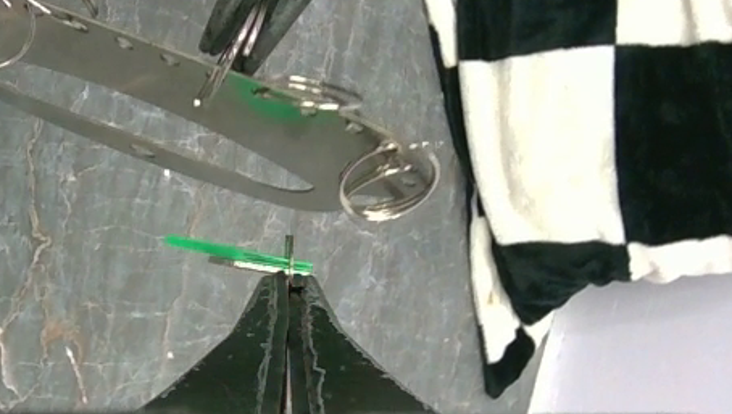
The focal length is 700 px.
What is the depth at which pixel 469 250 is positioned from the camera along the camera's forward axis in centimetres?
64.8

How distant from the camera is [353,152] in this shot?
15.1 cm

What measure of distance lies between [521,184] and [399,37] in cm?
15.9

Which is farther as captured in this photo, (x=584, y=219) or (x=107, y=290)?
(x=584, y=219)

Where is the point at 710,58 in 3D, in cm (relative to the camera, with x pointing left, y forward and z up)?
(-24.4, 52.3, 10.6)

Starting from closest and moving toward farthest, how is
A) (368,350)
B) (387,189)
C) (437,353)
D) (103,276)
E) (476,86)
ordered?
1. (387,189)
2. (103,276)
3. (368,350)
4. (476,86)
5. (437,353)

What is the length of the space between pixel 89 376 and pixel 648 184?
0.43m

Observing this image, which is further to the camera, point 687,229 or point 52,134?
point 687,229

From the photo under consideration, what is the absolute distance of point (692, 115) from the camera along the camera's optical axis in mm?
532

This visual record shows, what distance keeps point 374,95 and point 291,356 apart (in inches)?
17.37

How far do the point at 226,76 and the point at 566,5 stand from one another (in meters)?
0.47

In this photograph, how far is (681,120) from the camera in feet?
1.76

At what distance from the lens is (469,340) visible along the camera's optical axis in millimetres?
663

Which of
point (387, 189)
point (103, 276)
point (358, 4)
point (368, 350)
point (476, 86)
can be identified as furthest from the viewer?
point (476, 86)

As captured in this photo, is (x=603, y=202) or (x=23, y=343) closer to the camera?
(x=23, y=343)

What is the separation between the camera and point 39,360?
1.088 ft

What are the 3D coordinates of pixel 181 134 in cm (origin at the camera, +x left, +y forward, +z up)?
(10.6, 39.1, 4.2)

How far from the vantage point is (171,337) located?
395 millimetres

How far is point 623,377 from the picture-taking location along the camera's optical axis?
0.77m

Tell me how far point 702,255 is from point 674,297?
0.670ft

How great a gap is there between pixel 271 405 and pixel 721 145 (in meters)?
0.53

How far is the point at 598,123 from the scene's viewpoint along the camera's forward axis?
0.55m

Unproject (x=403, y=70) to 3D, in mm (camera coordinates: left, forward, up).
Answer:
(-28, 554, 108)
